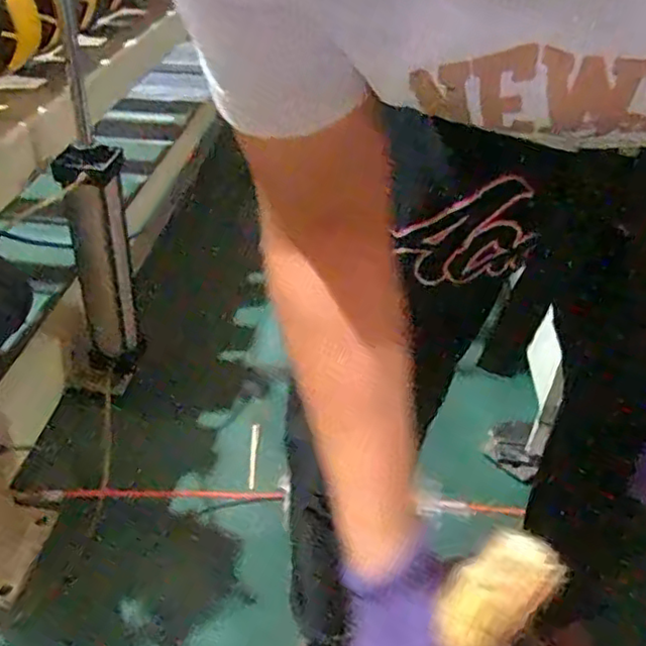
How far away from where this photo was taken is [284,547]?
1.093m

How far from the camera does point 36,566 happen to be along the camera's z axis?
1058mm

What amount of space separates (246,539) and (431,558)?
75.4cm

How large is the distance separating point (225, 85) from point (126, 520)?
1.001 metres

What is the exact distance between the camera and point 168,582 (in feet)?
3.506

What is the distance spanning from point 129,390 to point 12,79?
625mm

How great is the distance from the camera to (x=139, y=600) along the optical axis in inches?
41.33

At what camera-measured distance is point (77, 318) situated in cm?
130.8

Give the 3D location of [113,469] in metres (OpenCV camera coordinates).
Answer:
(-0.410, 0.287, 1.243)

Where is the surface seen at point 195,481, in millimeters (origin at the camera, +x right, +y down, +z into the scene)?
(-247, 306, 1234)

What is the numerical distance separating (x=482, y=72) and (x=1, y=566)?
1.105 metres

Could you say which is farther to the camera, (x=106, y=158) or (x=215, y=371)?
(x=215, y=371)

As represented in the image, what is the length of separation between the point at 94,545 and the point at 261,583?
301mm

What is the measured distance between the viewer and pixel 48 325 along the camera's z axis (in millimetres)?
1256

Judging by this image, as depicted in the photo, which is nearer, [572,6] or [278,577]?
[572,6]

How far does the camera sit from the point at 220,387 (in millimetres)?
1410

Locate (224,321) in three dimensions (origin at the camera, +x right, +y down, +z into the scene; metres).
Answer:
(-0.234, -0.004, 1.516)

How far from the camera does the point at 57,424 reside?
1.224 m

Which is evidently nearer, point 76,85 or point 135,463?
point 76,85

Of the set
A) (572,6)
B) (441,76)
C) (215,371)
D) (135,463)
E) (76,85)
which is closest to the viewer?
(572,6)

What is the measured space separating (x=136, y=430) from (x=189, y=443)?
0.110m

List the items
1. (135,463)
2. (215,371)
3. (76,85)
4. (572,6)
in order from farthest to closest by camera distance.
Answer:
(215,371)
(135,463)
(76,85)
(572,6)

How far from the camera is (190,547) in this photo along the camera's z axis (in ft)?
3.644
